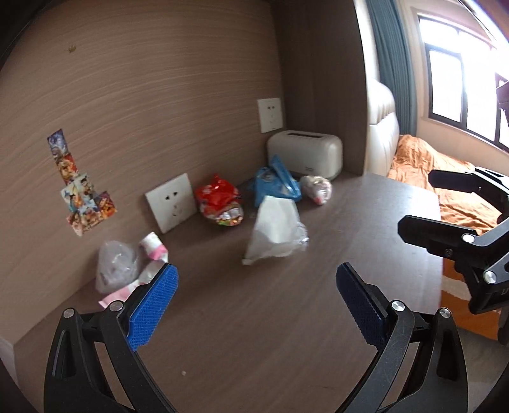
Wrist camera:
Estimate the distance that separates the blue wrapper located at x=277, y=184 and the white crumpled bag located at x=275, y=232. [mm] Digits only. 132
Would you mind estimating how wide the small crumpled wrapper located at x=316, y=189 is? [mm] Digits only. 65
What depth does the camera see the red snack wrapper located at x=219, y=202 at? [mm] Digits only. 319
width check, the red snack wrapper located at x=219, y=202 vs 100 mm: is it wider
Reply YES or NO. NO
Could you figure out which of the white crumpled bag and the blue wrapper located at x=277, y=184 is farther away? blue wrapper
